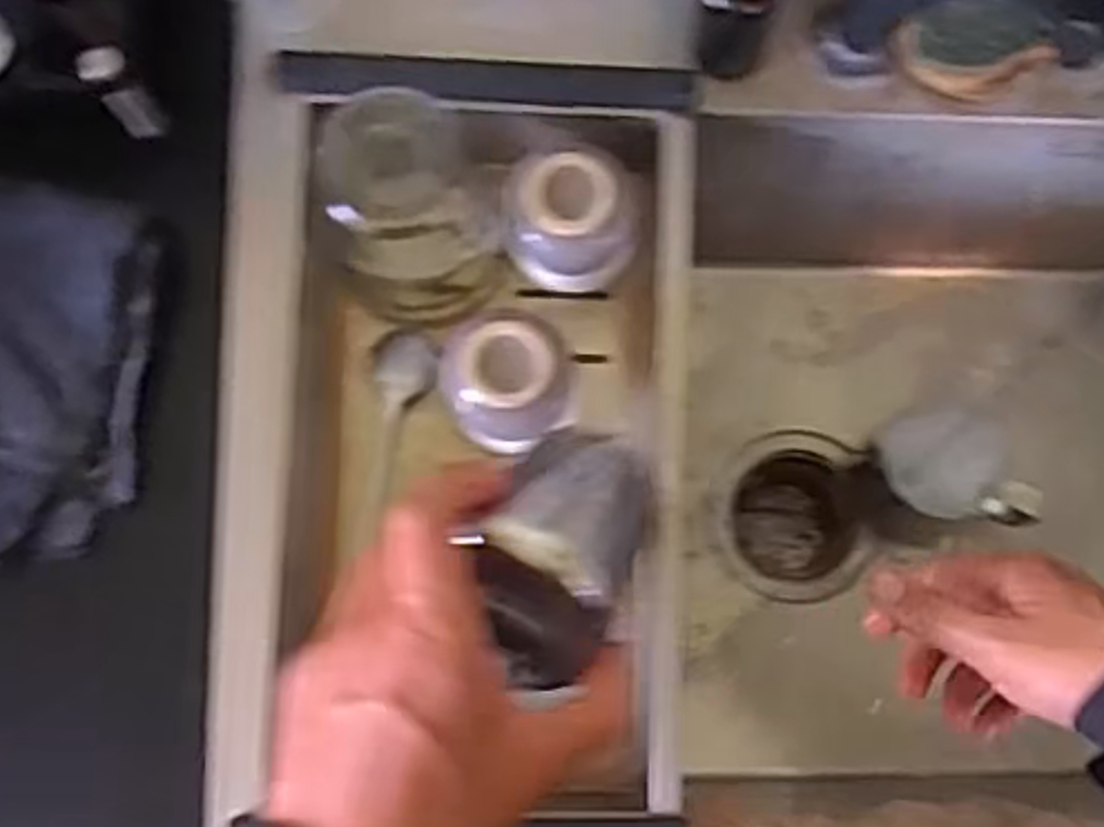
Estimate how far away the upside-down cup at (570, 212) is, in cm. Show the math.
Edge pixels: (570, 147), (570, 296)
Actual span ≈ 7.5 cm
Span in pixels = 296 - 147 = 149 px
Focal length ≈ 1260 px
Distance from the camera = focal length * actual span / span in pixels = 1260 * 7.5 / 149 = 63.4 cm
